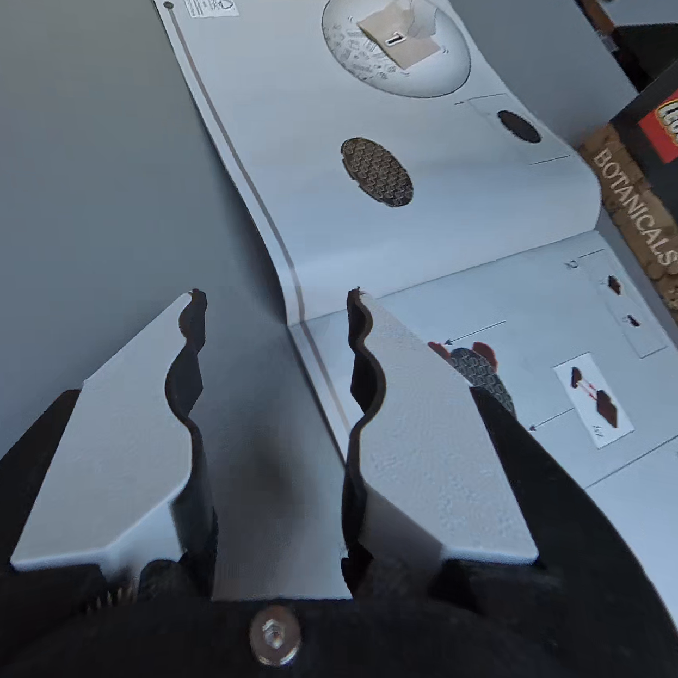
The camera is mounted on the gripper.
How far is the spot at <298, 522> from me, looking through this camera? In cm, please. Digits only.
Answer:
15.2
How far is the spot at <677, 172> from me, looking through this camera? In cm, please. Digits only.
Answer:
22.0
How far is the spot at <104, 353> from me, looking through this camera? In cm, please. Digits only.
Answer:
14.7
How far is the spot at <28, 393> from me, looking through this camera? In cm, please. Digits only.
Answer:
13.5
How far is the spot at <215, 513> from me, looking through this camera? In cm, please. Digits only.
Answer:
14.2
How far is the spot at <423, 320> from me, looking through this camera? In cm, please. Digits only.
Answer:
19.4
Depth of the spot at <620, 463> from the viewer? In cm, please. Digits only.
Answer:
20.2
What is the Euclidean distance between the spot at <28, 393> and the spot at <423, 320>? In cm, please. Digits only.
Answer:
15.4
